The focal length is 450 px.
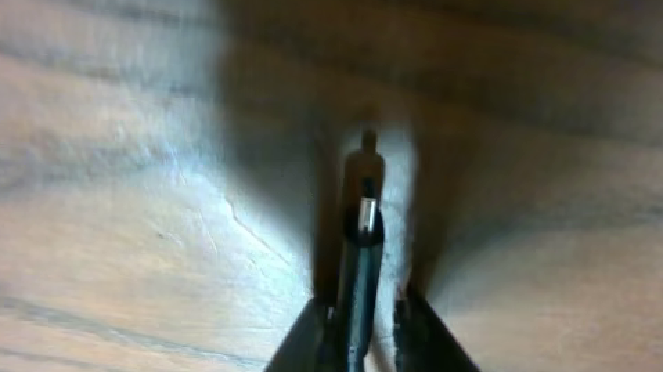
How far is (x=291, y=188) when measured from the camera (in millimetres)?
79

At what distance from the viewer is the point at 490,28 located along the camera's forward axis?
5.8 cm

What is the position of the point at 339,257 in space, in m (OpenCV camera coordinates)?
(0.002, 0.014, 0.089)

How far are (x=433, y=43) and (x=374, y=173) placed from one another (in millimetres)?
24

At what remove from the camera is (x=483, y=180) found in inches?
2.94

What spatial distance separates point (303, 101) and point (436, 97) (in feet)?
0.07

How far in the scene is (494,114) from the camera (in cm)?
6.7

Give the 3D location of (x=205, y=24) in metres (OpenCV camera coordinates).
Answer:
(-0.017, -0.022, 0.061)

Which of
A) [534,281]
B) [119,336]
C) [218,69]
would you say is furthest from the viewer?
[119,336]

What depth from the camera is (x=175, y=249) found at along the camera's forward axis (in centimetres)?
9.1

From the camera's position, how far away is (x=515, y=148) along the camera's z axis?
70 millimetres

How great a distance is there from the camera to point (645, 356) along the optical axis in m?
0.10

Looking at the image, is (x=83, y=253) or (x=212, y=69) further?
(x=83, y=253)

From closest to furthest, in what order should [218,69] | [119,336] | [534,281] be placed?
[218,69], [534,281], [119,336]

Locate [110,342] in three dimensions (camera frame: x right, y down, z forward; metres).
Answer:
(-0.055, 0.039, 0.115)

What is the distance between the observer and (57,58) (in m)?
0.07

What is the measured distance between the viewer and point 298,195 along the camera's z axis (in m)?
0.08

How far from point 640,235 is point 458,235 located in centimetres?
3.3

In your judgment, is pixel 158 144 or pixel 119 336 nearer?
pixel 158 144

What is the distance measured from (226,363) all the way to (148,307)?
0.087ft

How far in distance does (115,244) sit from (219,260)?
2.1 cm

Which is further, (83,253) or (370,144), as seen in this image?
(83,253)
